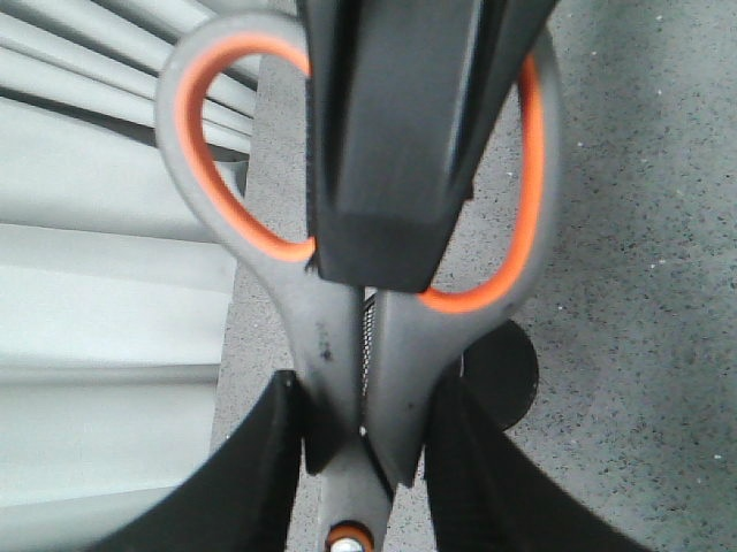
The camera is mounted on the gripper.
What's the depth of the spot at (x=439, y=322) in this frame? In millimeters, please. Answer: 97 mm
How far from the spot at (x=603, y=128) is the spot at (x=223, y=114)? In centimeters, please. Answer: 40.2 cm
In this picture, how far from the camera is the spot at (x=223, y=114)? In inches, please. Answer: 24.4 in
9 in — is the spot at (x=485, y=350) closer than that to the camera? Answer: Nope
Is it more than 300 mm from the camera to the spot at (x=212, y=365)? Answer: Yep
